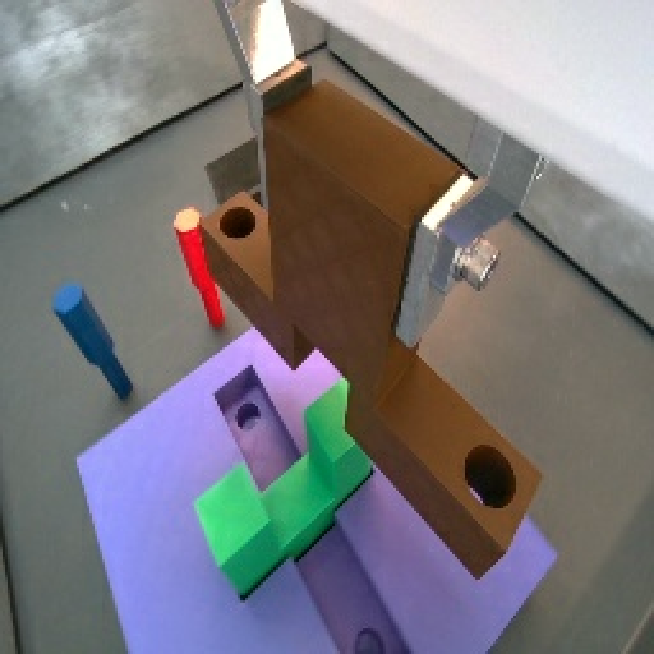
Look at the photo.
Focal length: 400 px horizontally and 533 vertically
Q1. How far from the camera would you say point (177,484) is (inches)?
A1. Roughly 10.7 inches from the viewpoint.

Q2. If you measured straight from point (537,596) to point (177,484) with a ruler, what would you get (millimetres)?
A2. It's about 258 millimetres.

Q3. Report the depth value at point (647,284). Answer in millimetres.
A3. Depth: 369 millimetres.

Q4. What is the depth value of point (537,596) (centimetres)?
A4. Roughly 27.8 centimetres from the viewpoint.

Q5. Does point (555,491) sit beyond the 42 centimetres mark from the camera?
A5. no

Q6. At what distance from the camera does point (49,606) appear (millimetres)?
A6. 290 millimetres, roughly.

